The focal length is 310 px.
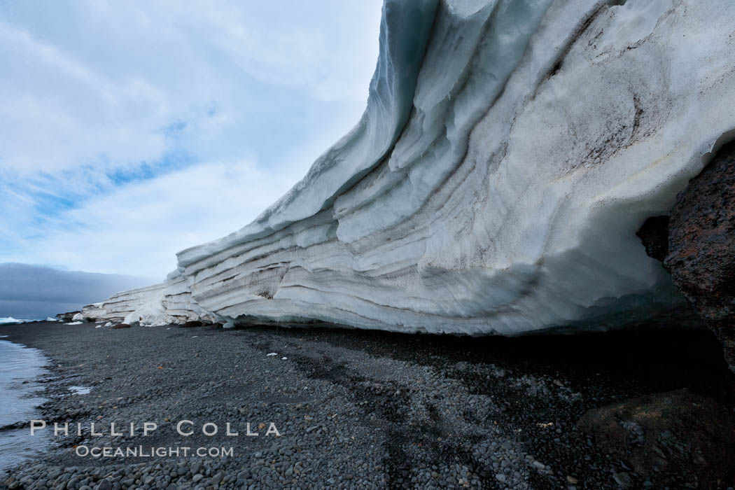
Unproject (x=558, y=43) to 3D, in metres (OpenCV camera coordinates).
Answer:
(1.57, -1.66, 2.53)

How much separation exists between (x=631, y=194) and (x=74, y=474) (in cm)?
438

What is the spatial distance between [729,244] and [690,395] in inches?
46.6

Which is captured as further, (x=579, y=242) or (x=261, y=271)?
(x=261, y=271)

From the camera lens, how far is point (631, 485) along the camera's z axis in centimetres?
179

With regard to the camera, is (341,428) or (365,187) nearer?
(341,428)

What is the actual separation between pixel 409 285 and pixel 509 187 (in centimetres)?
237

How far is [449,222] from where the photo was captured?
13.3ft

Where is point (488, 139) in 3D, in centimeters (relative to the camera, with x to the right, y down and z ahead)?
(130, -112, 328)

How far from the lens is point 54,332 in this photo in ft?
48.4

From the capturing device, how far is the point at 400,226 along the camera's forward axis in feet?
16.5

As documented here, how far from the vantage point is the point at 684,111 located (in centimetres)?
175

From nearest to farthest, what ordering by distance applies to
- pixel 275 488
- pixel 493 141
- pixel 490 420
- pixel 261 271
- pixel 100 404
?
pixel 275 488 → pixel 490 420 → pixel 493 141 → pixel 100 404 → pixel 261 271

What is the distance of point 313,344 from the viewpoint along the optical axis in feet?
21.1

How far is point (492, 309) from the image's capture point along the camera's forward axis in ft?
11.6

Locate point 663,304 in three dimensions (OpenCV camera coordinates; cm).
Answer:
(240, 49, 249)

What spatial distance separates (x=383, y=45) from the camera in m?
3.66

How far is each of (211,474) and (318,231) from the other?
5220 mm

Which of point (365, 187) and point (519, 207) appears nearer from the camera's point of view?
point (519, 207)

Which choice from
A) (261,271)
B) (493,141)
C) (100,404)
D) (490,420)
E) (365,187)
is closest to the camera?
(490,420)

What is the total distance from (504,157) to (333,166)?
3.63 metres

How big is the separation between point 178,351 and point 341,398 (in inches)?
210

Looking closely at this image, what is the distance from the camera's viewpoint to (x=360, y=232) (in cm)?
570
